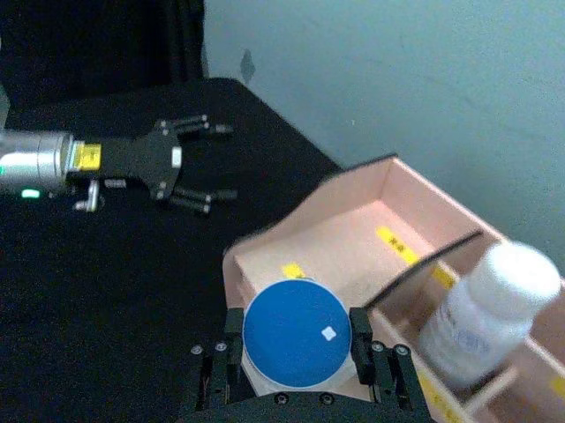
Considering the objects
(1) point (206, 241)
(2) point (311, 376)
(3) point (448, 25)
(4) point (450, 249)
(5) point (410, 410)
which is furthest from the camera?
(1) point (206, 241)

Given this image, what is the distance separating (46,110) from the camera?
652mm

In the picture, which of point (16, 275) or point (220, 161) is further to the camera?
point (220, 161)

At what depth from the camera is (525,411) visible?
0.761ft

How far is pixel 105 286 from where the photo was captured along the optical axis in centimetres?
37.0

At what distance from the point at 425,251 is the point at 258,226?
0.694 feet

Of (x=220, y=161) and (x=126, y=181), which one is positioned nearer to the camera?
(x=126, y=181)

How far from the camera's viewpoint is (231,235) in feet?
1.443

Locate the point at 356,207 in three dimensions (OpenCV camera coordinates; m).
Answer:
(0.079, -0.004, 0.361)

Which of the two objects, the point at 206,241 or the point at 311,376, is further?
the point at 206,241

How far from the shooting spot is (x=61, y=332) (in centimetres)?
33.0

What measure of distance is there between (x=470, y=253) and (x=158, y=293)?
0.303 m

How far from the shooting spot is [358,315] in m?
0.153

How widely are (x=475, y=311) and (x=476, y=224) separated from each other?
11.6 centimetres

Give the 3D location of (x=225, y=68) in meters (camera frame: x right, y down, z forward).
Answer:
(-0.132, -0.350, 0.844)

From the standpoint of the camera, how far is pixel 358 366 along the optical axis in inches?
5.53

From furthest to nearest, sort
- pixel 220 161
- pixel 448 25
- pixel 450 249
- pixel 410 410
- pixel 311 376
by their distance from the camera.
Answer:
pixel 220 161 > pixel 448 25 > pixel 450 249 > pixel 311 376 > pixel 410 410

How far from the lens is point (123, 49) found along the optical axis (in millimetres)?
807

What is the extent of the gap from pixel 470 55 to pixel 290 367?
0.340 m

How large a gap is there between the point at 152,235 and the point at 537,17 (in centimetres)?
43.9

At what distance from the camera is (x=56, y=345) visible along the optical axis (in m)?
0.320

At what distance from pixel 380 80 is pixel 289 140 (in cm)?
21.1

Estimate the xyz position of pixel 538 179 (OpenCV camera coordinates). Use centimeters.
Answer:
(24.0, -3.0, 31.9)
